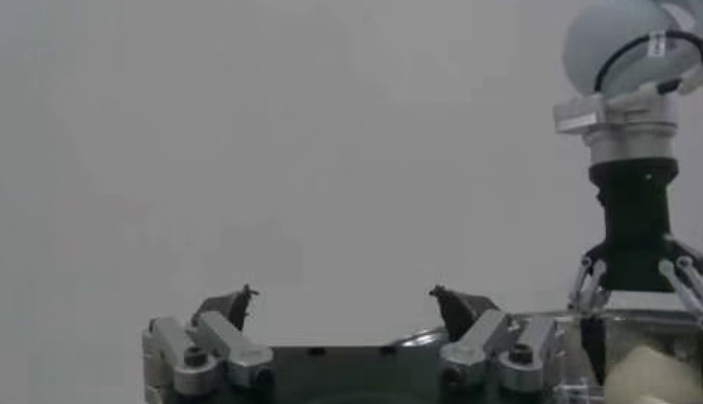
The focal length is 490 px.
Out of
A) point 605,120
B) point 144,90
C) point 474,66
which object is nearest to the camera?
point 605,120

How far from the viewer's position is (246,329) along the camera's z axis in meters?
0.690

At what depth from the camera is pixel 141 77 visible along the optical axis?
2.200ft

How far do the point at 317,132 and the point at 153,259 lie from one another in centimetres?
29.4

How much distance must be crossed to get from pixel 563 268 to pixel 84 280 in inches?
27.56

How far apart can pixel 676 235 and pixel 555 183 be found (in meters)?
0.227

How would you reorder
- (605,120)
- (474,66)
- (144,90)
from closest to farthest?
(605,120), (144,90), (474,66)

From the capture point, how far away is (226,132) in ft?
2.275

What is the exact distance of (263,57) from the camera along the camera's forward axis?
2.319 ft

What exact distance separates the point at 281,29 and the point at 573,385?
576mm

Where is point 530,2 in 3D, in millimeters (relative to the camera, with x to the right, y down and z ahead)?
(284, -318, 791)

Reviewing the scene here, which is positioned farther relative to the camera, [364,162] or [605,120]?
[364,162]

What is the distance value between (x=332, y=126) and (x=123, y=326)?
40.5 centimetres

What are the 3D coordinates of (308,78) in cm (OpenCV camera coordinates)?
(-6.4, -18.2, 71.9)

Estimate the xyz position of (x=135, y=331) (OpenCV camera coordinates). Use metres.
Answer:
(-0.296, 0.177, 0.659)

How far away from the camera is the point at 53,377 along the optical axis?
2.084 ft

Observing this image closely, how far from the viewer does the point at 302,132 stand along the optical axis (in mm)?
715

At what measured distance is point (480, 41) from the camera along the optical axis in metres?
0.773

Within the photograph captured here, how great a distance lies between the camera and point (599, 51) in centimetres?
41.2

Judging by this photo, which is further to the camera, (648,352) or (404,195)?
(404,195)

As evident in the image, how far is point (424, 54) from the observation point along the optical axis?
75.5 cm

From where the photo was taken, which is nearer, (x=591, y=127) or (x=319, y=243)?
(x=591, y=127)

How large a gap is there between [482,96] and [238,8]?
1.287 ft
